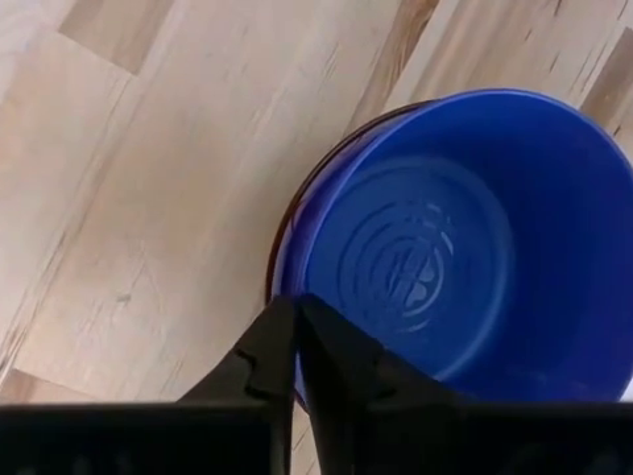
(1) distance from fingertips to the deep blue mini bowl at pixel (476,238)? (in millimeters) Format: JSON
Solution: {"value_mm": 89}
